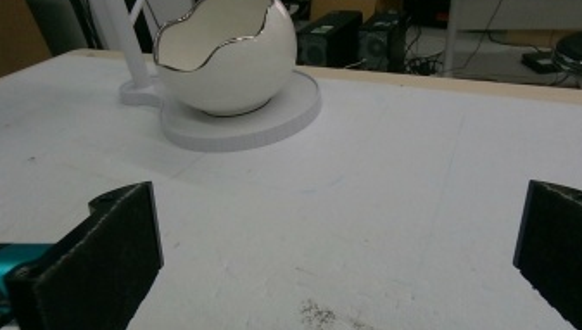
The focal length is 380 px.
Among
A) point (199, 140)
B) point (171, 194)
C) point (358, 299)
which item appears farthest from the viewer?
point (199, 140)

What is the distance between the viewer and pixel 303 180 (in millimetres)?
289

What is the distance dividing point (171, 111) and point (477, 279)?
31.4 centimetres

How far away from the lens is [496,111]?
34.2cm

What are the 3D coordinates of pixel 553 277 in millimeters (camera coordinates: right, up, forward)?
(58, -25, 80)

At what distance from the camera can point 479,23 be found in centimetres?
177.6

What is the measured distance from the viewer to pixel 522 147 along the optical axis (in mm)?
291

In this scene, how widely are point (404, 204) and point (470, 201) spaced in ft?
0.142

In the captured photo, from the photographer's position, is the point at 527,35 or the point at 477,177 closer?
the point at 477,177

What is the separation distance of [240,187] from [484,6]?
1863 mm

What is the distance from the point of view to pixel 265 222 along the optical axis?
0.836 feet

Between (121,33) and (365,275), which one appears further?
(121,33)

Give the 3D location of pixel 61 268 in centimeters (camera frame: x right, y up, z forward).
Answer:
(-3.4, -1.6, 5.6)

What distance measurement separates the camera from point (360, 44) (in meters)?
1.800

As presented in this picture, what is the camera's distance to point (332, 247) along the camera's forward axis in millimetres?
229

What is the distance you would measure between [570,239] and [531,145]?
0.255 metres

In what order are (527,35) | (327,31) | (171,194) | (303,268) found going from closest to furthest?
(303,268) → (171,194) → (327,31) → (527,35)

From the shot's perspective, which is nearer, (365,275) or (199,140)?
(365,275)

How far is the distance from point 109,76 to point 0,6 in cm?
134.1

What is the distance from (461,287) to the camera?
0.639ft

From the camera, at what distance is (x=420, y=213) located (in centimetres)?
24.5

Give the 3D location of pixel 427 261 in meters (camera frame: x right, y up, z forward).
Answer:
(0.078, -0.056, 0.212)

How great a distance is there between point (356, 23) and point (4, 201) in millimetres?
1742
